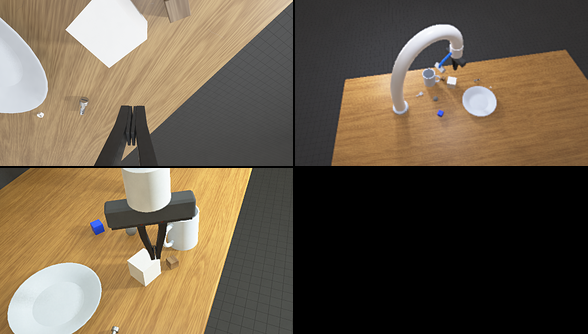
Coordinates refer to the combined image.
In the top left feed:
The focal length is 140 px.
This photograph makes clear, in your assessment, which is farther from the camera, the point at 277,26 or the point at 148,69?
the point at 277,26

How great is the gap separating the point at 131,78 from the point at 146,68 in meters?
0.03

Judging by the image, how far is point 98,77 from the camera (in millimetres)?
224

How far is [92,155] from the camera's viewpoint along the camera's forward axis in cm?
40.1

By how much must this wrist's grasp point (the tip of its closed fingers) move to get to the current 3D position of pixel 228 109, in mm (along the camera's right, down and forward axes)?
(820, 232, 1294)

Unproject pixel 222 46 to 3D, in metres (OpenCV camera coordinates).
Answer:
(0.101, -0.047, 0.190)

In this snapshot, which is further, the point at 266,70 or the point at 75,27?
the point at 266,70

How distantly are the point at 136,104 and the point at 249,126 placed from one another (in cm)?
181.7

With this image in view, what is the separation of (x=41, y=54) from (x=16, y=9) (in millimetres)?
56

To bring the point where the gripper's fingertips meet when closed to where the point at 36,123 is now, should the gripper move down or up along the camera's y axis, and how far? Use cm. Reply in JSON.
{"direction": "down", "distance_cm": 6.2}

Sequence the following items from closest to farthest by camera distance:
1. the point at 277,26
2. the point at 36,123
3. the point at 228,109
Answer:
the point at 36,123
the point at 277,26
the point at 228,109

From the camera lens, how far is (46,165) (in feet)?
1.46

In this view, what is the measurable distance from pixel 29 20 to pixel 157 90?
0.634 feet

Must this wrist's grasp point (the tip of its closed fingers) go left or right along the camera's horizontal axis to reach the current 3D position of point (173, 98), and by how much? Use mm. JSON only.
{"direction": "right", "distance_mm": 57}

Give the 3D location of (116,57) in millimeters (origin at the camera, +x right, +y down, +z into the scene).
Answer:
(-30, -25, 143)

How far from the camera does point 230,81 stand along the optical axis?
1.19 m

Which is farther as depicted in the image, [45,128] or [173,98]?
[45,128]

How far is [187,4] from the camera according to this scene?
0.14m

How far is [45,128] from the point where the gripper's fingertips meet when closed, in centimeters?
30.0

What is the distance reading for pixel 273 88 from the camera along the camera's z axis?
123.6cm

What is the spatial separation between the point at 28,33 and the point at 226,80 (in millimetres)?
1286

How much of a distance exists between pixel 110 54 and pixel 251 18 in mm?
165

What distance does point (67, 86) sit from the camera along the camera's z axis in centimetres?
23.7

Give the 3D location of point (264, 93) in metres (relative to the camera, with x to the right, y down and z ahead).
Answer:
(1.044, 0.097, 1.276)

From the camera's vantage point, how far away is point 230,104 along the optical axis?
4.482 feet

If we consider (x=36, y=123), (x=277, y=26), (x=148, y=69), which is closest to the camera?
(x=148, y=69)

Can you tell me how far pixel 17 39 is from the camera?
0.17 metres
